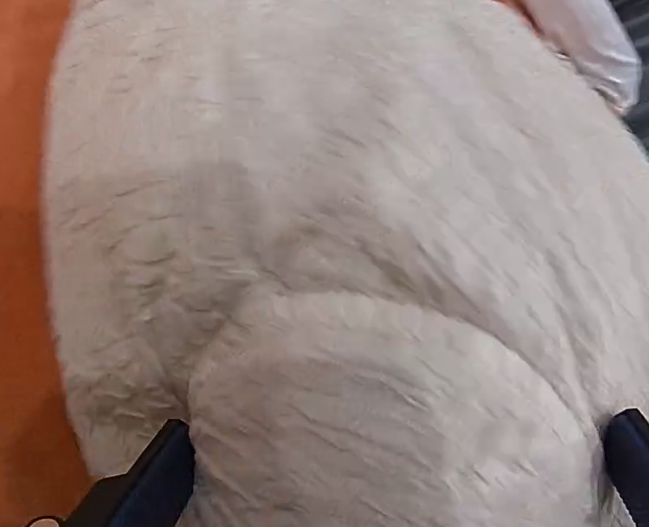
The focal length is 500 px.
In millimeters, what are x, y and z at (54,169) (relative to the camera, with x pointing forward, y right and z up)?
(133, -82, 28)

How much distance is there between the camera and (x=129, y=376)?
0.12 meters

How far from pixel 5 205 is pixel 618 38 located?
4.446 feet

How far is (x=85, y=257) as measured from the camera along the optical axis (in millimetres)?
126

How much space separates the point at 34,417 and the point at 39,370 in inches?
0.62

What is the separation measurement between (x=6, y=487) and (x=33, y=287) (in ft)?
0.22

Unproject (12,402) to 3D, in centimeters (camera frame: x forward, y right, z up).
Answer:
(13.3, -10.2, -4.2)

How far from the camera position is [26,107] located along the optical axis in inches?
6.43

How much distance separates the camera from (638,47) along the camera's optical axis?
1607mm

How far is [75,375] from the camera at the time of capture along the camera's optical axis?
0.12m

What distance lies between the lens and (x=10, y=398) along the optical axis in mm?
133

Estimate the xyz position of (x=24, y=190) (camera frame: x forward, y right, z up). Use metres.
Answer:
(0.156, -0.110, 0.027)

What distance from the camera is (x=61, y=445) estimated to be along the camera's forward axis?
0.14 metres

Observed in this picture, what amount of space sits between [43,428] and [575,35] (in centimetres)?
120.7

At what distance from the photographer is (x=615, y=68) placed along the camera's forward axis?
109.4 cm

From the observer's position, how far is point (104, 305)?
0.12 meters
